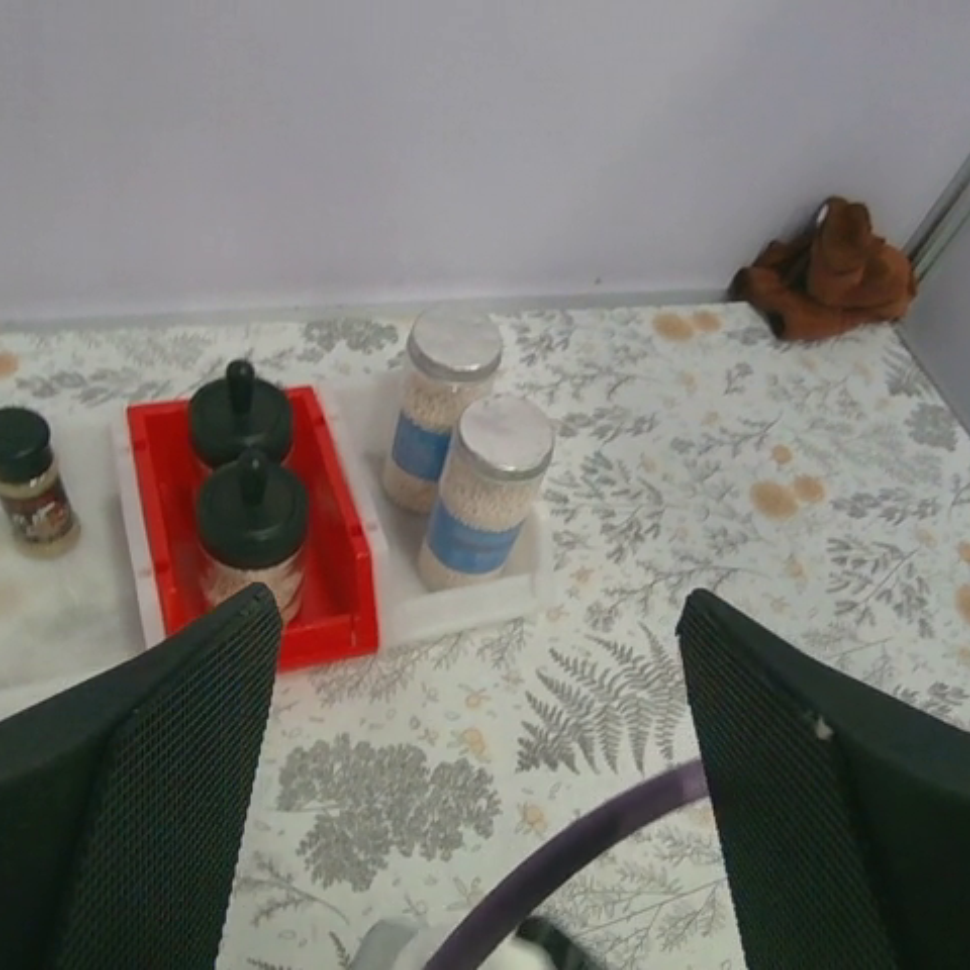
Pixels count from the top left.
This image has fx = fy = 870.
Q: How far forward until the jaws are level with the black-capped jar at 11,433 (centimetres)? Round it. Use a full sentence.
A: The fingertips would come level with the black-capped jar at 11,433 after a forward move of 25cm.
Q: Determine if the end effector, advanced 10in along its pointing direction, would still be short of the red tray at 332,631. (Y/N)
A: N
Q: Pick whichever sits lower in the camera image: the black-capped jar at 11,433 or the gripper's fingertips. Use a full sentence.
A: The gripper's fingertips are lower in the camera image.
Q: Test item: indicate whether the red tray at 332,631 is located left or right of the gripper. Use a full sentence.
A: For alignment with the red tray at 332,631, the direction of travel is left.
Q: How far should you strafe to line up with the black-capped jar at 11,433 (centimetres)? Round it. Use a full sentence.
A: For the fingers to line up with the black-capped jar at 11,433, the hand should shift 27cm left.
